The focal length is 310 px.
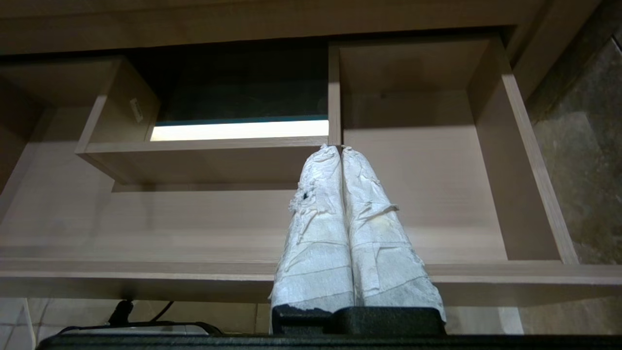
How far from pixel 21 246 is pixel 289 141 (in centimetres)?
50.1

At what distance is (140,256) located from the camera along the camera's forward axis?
502 mm

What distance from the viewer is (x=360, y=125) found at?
22.57 inches

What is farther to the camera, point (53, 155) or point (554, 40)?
point (53, 155)

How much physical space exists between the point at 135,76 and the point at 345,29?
400 millimetres

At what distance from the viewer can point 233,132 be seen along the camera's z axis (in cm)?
63.0

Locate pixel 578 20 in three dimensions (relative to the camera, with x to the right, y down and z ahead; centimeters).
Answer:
(36.2, -21.1, 42.1)

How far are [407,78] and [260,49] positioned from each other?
0.36 m

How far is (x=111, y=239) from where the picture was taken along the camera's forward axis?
0.52 metres

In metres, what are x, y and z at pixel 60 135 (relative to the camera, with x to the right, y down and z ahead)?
(-0.510, -0.082, 0.630)

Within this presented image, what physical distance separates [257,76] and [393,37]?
1.064 ft

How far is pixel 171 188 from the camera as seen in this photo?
0.55 m

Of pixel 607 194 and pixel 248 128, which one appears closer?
pixel 607 194

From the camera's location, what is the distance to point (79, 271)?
0.32 meters

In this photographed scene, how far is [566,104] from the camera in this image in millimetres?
481

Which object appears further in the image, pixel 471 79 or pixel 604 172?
pixel 471 79

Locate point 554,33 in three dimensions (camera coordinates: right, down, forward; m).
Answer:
(0.344, -0.202, 0.438)

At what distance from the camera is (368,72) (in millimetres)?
555

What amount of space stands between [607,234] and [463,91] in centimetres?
31.2

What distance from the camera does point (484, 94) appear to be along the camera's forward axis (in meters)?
0.51

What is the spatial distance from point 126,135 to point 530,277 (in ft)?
2.03
